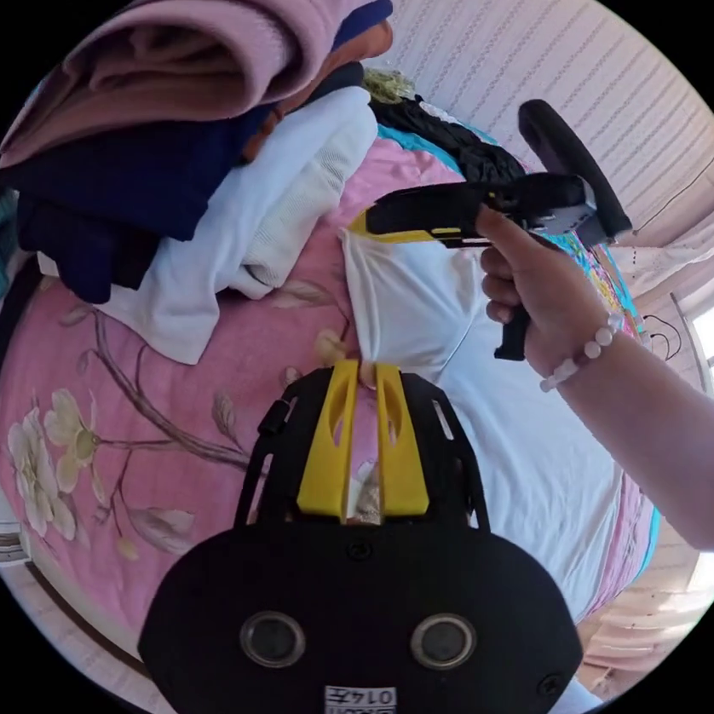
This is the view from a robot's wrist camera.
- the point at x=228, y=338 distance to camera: 0.15 m.
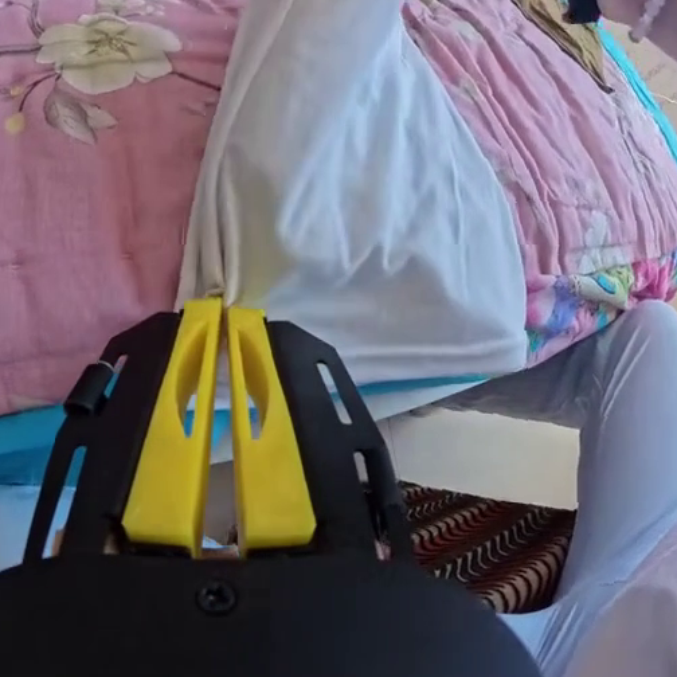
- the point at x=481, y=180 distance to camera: 0.26 m.
